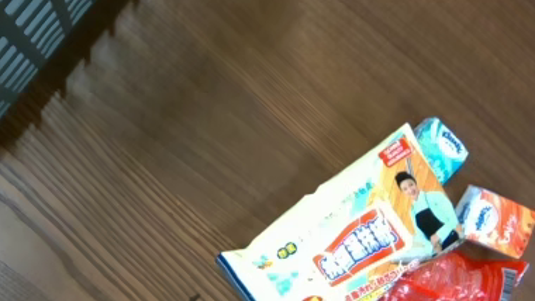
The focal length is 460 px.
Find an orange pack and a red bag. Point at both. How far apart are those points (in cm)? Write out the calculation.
Orange pack: at (497, 221), depth ≈ 45.1 cm
Red bag: at (459, 279), depth ≈ 43.9 cm
Difference across the image ≈ 7.0 cm
Depth difference = 45.1 − 43.9 = 1.2 cm
Straight-line distance = √(difference across the image² + depth difference²) = √(7.0² + 1.2²) = 7.1 cm
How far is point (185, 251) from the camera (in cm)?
44.4
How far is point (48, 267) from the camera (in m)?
0.43
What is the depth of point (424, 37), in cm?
47.6
